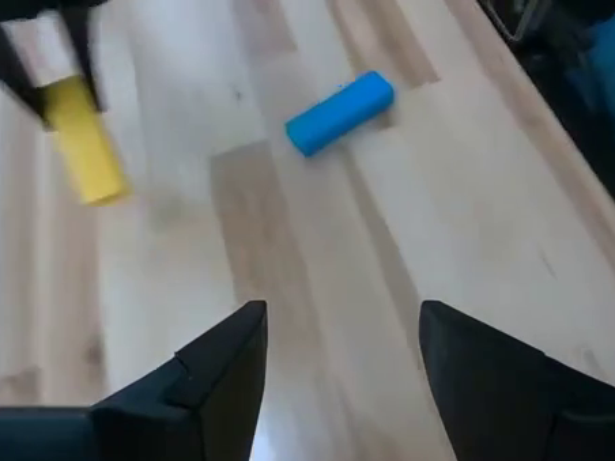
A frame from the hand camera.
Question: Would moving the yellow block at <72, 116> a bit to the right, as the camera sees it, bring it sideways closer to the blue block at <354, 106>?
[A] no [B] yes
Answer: B

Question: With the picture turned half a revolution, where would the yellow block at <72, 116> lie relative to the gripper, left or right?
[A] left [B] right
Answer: B

